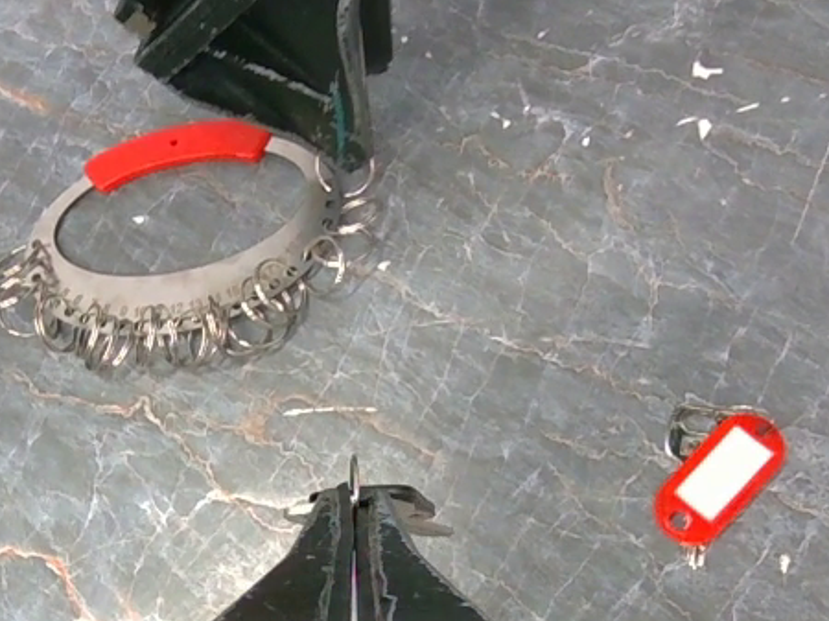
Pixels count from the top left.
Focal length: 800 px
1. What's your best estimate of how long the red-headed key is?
49 mm
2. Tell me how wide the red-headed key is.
22 mm
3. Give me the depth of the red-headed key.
251 mm
